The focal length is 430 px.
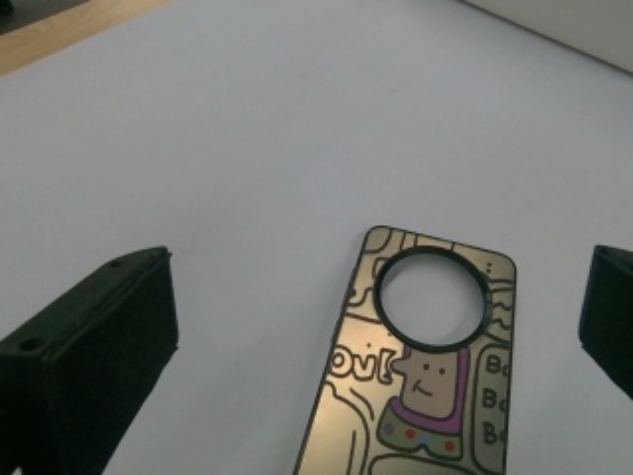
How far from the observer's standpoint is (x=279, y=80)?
31.7 cm

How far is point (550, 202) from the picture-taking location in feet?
0.812

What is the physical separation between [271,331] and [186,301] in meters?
0.047

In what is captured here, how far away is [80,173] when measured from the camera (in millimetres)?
271

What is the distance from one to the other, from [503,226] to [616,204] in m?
0.073

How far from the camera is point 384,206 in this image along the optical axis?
0.818ft

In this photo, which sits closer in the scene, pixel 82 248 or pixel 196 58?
pixel 82 248

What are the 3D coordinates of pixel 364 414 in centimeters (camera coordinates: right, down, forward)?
(2.0, 7.4, 17.8)

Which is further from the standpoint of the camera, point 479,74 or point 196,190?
point 479,74

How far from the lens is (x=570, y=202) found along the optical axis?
247 mm

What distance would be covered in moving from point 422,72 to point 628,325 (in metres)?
0.281

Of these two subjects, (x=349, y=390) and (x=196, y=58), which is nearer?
(x=349, y=390)

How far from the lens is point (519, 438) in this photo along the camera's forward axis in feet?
0.585

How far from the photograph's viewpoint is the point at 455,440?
0.170m

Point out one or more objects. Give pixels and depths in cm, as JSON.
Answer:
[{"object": "case", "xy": [418, 394], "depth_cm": 18.1}, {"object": "bin", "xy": [626, 38], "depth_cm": 29.4}]

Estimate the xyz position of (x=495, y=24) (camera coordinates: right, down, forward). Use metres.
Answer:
(0.149, -0.177, 0.350)

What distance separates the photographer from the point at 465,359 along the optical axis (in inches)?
7.45

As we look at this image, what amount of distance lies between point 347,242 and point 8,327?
0.571 ft
